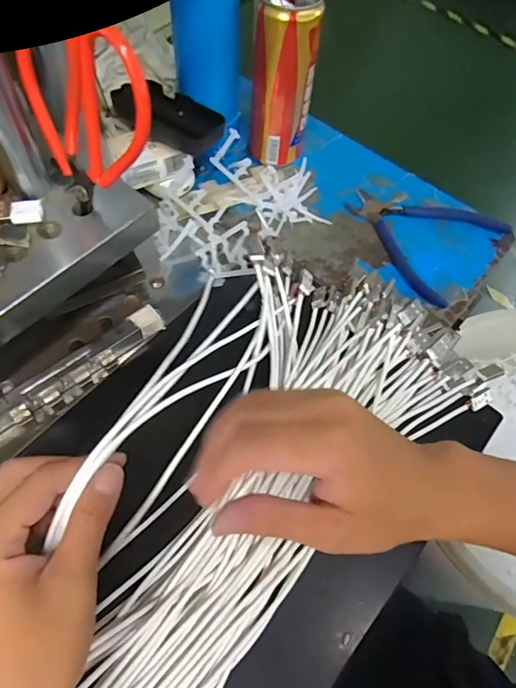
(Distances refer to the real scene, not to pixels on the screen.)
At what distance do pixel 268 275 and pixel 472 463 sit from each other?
0.661 feet

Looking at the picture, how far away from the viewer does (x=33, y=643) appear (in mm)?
181

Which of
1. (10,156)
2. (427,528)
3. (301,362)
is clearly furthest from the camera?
(301,362)

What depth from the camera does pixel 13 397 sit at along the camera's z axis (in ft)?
1.066

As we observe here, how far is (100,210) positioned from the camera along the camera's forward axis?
0.288m

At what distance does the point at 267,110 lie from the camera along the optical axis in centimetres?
44.1

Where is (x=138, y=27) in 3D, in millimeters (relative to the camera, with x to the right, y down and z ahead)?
(-117, -308, 455)

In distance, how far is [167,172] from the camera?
0.431 m

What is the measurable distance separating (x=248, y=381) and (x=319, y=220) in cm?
19.8

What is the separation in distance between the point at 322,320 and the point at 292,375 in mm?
64

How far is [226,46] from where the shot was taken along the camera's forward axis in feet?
1.341

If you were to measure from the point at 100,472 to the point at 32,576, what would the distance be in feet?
0.185

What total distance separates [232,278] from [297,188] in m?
0.109

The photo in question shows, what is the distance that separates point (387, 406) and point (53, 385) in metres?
0.258

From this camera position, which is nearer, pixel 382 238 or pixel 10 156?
pixel 10 156

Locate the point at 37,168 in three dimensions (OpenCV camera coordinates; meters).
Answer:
(-0.134, -0.106, 0.277)

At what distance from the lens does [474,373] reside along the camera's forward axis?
37.2 cm

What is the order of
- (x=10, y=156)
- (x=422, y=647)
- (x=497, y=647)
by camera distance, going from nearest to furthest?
(x=10, y=156) < (x=422, y=647) < (x=497, y=647)

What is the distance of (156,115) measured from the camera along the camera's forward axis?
1.483 feet

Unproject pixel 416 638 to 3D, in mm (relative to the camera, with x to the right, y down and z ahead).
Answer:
(162, 300, 446)

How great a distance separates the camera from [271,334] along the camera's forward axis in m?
0.354

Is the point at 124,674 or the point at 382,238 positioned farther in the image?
the point at 382,238

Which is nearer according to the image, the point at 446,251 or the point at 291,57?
the point at 291,57
